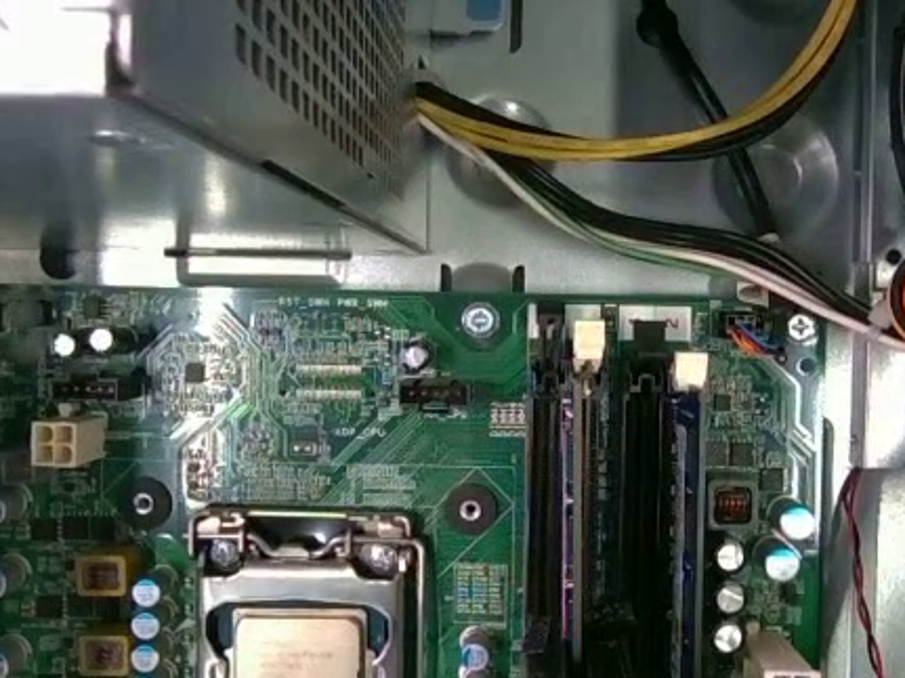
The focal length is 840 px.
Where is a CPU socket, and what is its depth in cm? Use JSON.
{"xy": [311, 599], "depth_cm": 18.5}
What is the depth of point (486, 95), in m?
0.20
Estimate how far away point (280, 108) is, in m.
0.08
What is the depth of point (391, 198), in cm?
14.7
